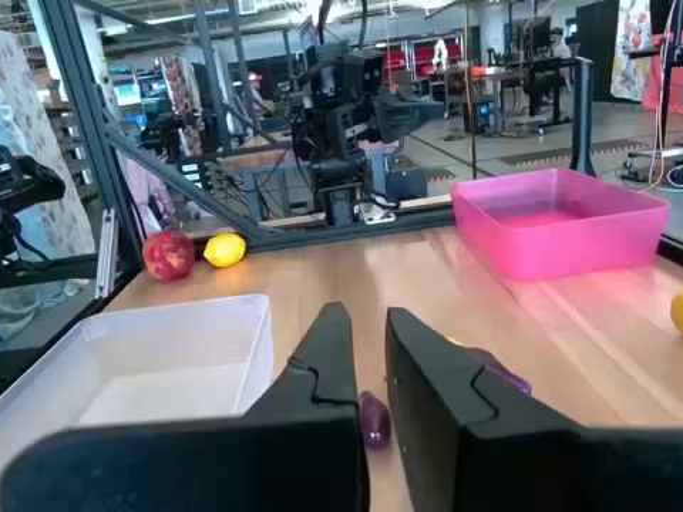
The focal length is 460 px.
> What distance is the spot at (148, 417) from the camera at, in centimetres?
38.5 cm.
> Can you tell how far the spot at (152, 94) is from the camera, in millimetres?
3529 mm, roughly.
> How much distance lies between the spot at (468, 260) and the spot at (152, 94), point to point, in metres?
It's about 3.566 m.
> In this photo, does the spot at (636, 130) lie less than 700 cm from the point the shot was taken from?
Yes.
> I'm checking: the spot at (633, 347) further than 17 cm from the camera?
Yes.
